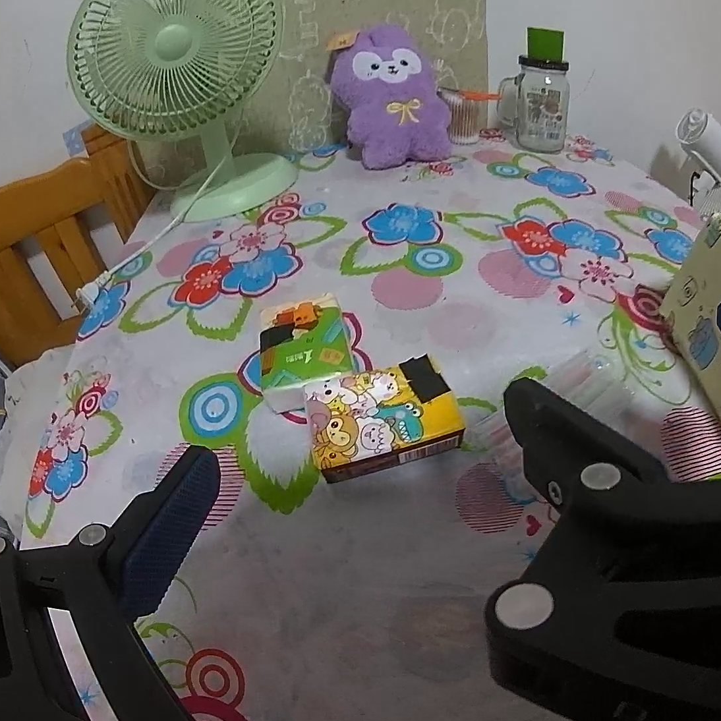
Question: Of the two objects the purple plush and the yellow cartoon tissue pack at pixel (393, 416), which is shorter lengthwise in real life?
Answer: the yellow cartoon tissue pack

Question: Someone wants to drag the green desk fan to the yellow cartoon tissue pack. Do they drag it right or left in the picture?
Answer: right

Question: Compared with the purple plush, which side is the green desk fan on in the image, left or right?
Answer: left

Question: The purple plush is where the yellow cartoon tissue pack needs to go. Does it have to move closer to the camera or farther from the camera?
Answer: farther

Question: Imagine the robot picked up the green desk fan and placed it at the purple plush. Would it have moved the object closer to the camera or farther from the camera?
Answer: farther

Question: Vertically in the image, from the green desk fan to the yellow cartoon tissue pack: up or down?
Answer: down

